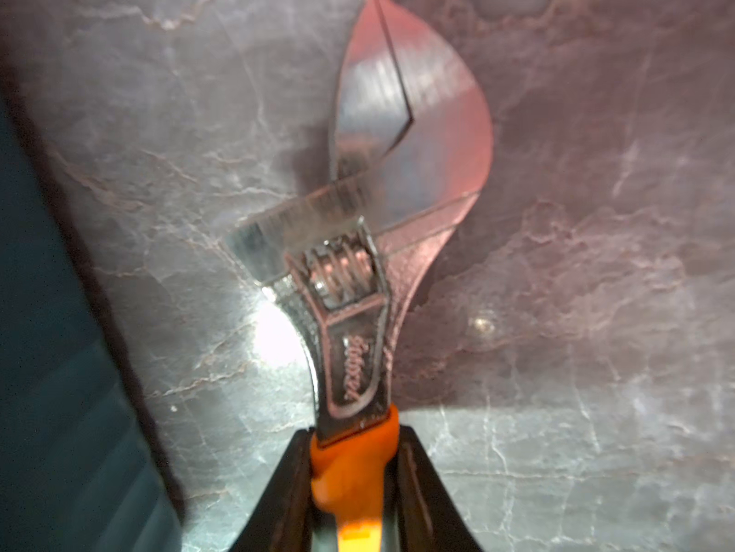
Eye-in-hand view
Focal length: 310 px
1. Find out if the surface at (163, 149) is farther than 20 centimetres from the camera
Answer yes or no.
No
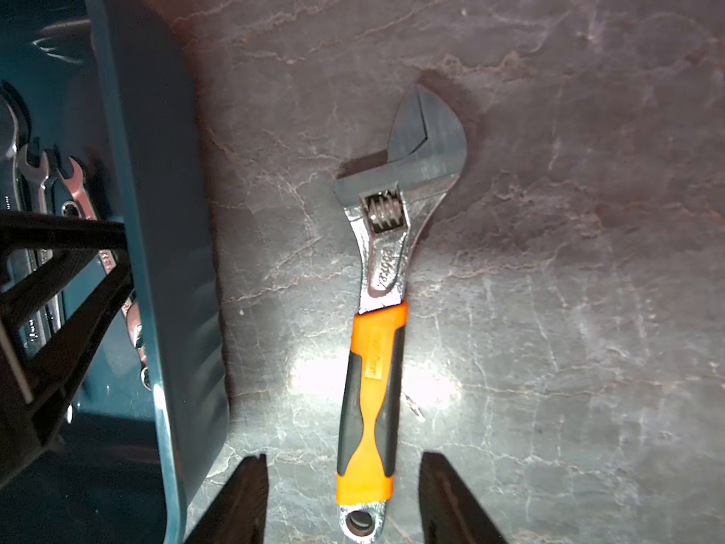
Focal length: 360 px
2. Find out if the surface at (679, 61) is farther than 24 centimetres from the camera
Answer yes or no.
No
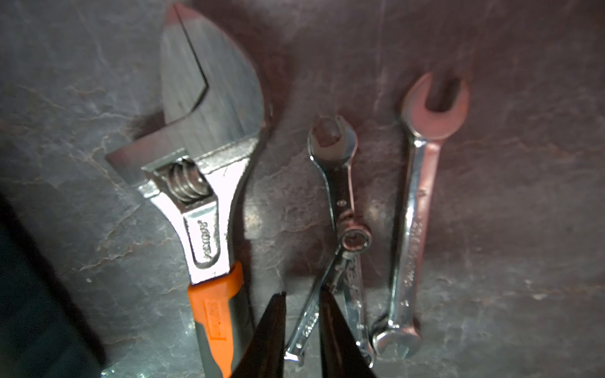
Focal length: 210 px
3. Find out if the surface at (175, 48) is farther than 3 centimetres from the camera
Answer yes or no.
Yes
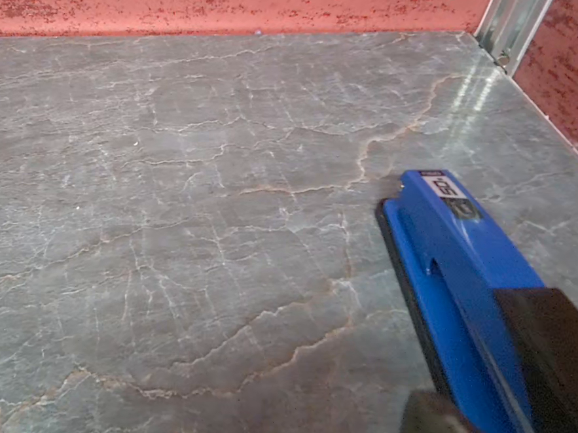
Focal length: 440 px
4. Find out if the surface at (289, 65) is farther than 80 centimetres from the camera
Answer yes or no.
No
